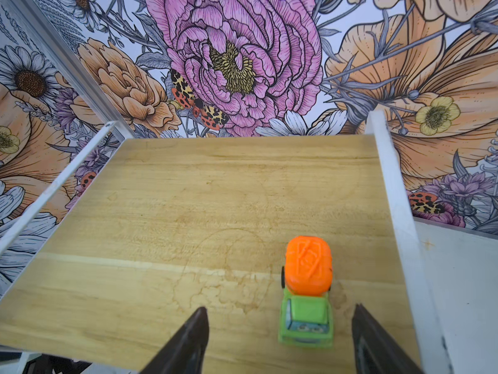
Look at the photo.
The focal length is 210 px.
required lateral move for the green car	right
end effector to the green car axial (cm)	0.5
